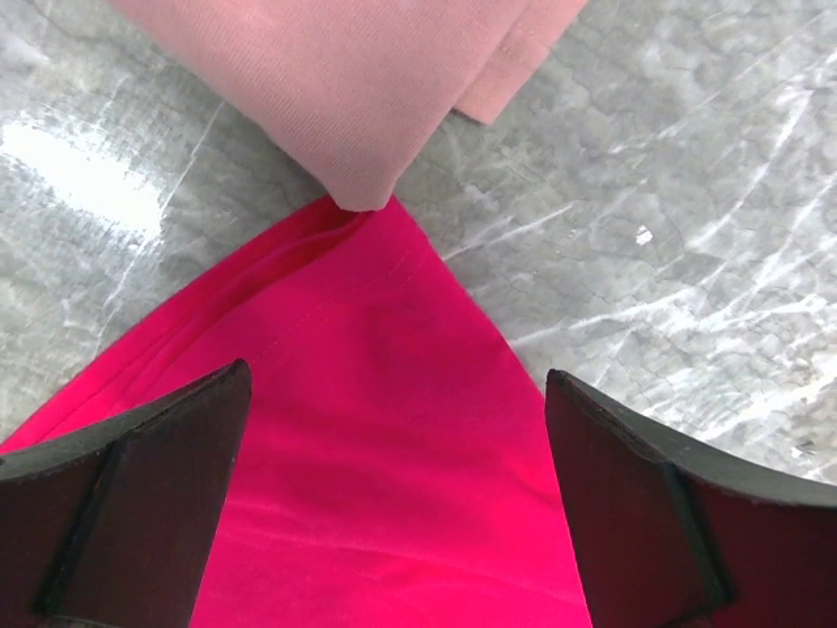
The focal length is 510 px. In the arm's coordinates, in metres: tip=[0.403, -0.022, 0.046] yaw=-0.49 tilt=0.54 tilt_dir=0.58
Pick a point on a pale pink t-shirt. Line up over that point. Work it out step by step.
Pale pink t-shirt: pixel (355, 80)
Where the gripper would land: (375, 333)
Error right in the picture: about -0.011 m
Error up in the picture: about 0.079 m
Picture right, in the arm's axes = (cos(yaw), sin(yaw)) = (cos(-0.49), sin(-0.49)) = (0.882, -0.471)
Picture up, in the arm's axes = (-sin(yaw), cos(yaw)) = (0.471, 0.882)
Move = error right * picture right + error up * picture up = -0.011 * (0.882, -0.471) + 0.079 * (0.471, 0.882) = (0.028, 0.075) m
New position = tip + move = (0.403, -0.022) + (0.028, 0.075) = (0.431, 0.053) m
Length of the move = sqrt(0.028^2 + 0.075^2) = 0.080 m
Lined up to begin with (within 0.02 m)? 0.080 >= 0.02, so no
